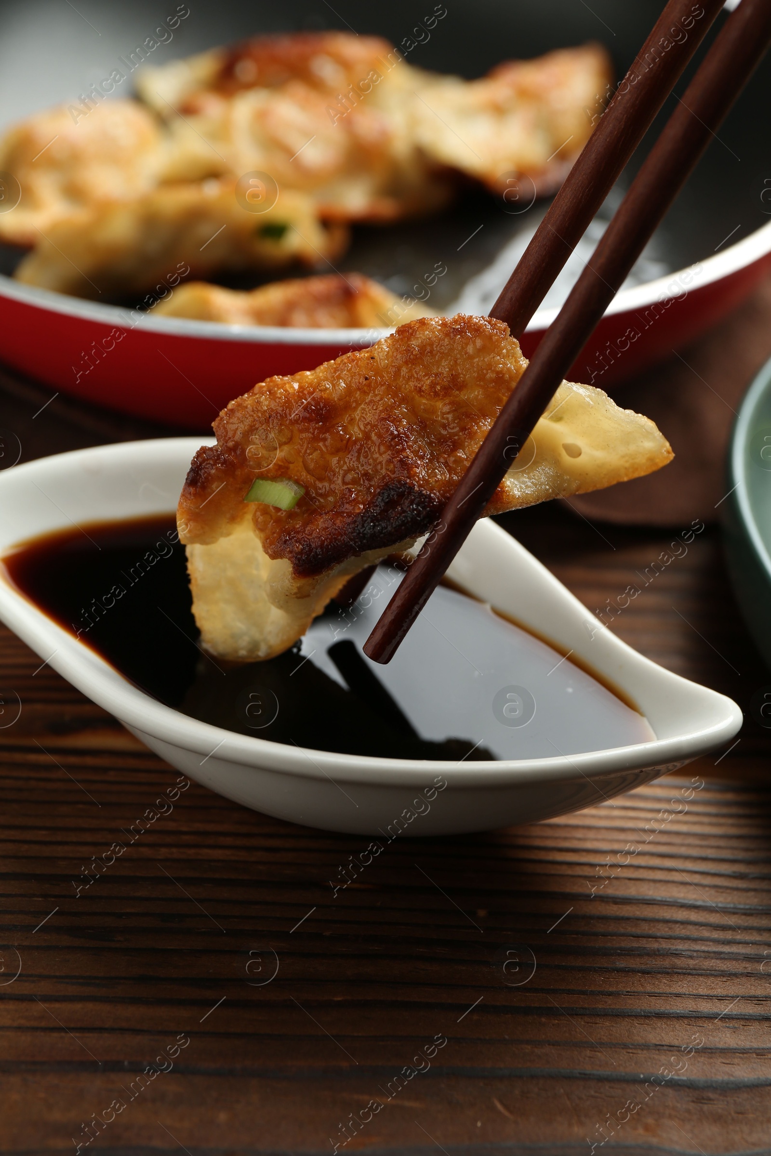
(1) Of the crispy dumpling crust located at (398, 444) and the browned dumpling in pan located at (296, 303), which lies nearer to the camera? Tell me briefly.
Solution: The crispy dumpling crust, I think.
